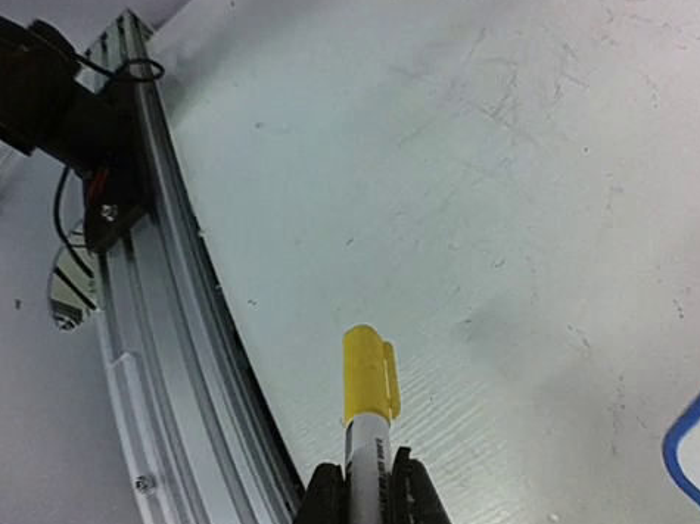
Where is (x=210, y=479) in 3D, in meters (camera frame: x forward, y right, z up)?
(0.247, -0.074, -0.116)

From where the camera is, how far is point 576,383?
0.620 ft

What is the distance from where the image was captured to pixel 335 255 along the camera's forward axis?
270mm

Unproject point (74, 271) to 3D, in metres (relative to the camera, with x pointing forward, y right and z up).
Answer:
(0.379, -0.228, -0.011)

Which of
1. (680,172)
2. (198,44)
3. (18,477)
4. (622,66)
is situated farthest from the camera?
(198,44)

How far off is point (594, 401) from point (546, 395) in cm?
2.1

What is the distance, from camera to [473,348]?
8.52 inches

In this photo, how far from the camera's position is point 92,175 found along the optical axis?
1.244ft

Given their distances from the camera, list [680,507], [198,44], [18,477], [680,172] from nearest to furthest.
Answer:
[680,507] < [680,172] < [18,477] < [198,44]

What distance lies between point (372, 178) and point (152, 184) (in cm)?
17.8

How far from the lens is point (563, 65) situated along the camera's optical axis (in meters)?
0.24

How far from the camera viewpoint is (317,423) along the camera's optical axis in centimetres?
24.0

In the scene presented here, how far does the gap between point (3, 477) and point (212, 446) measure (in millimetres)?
259

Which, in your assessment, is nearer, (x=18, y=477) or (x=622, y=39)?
(x=622, y=39)

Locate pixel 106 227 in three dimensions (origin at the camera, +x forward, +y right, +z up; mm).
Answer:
(350, -182, 24)

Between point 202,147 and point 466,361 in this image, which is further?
point 202,147

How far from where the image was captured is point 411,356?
0.23 meters

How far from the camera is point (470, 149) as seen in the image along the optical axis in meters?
0.25

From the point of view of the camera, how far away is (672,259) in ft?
0.60

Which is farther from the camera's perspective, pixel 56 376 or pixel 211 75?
pixel 211 75

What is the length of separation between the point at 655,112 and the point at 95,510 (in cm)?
40.1

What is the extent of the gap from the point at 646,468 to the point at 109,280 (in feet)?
1.15

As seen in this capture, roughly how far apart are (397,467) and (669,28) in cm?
26.0
